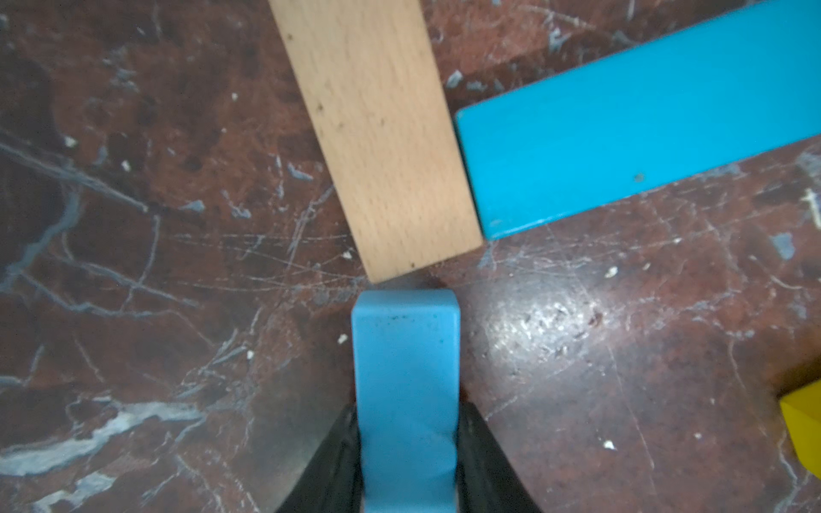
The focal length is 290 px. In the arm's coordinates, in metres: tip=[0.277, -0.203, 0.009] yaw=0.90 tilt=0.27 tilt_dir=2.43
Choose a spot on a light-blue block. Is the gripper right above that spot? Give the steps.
Light-blue block: at (403, 378)
Where the gripper would land: (408, 417)
Offset right in the image ~ -0.002 m
Offset up in the image ~ 0.022 m
Image right, in the arm's axes = (cos(yaw), sin(yaw)) = (cos(0.90), sin(0.90)) = (0.622, 0.783)
Image up, in the arm's axes = (-sin(yaw), cos(yaw)) = (-0.783, 0.622)
Move = offset right * image right + offset up * image up = -0.002 * (0.622, 0.783) + 0.022 * (-0.783, 0.622) = (-0.018, 0.012) m
Target = tip + move = (0.277, -0.203) + (-0.018, 0.012) = (0.259, -0.191) m
Distance to move = sqrt((-0.018)**2 + 0.012**2) = 0.022 m
Lined up (within 0.02 m)? 0.022 >= 0.02, so no
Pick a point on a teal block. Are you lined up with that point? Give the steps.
Teal block: at (621, 119)
Where the gripper would land: (408, 417)
Offset right in the image ~ 0.047 m
Offset up in the image ~ 0.084 m
Image right, in the arm's axes = (cos(yaw), sin(yaw)) = (cos(0.90), sin(0.90)) = (0.622, 0.783)
Image up, in the arm's axes = (-sin(yaw), cos(yaw)) = (-0.783, 0.622)
Move = offset right * image right + offset up * image up = 0.047 * (0.622, 0.783) + 0.084 * (-0.783, 0.622) = (-0.037, 0.089) m
Target = tip + move = (0.277, -0.203) + (-0.037, 0.089) = (0.240, -0.114) m
Distance to move = sqrt((-0.037)**2 + 0.089**2) = 0.096 m
Lined up (within 0.02 m)? 0.096 >= 0.02, so no
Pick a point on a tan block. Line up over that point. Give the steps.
Tan block: at (382, 133)
Where the gripper would land: (408, 417)
Offset right in the image ~ -0.006 m
Offset up in the image ~ 0.080 m
Image right, in the arm's axes = (cos(yaw), sin(yaw)) = (cos(0.90), sin(0.90)) = (0.622, 0.783)
Image up, in the arm's axes = (-sin(yaw), cos(yaw)) = (-0.783, 0.622)
Move = offset right * image right + offset up * image up = -0.006 * (0.622, 0.783) + 0.080 * (-0.783, 0.622) = (-0.066, 0.045) m
Target = tip + move = (0.277, -0.203) + (-0.066, 0.045) = (0.211, -0.158) m
Distance to move = sqrt((-0.066)**2 + 0.045**2) = 0.080 m
Lined up before the move (within 0.02 m)? 0.080 >= 0.02, so no
